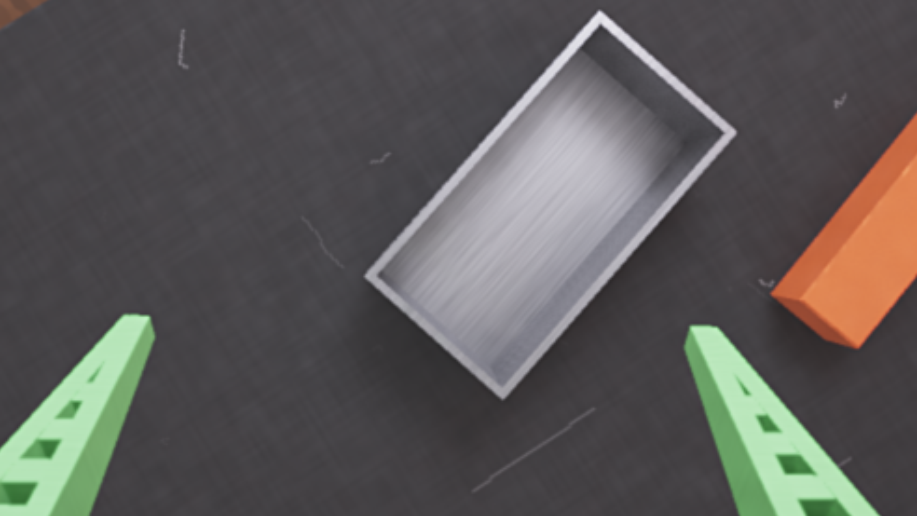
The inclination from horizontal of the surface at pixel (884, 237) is 0°.
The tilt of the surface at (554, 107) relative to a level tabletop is 0°.
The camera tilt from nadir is 5°.
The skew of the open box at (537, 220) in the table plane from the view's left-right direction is 48°.
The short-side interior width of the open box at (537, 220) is 2 inches.
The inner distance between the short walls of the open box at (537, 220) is 4 inches.
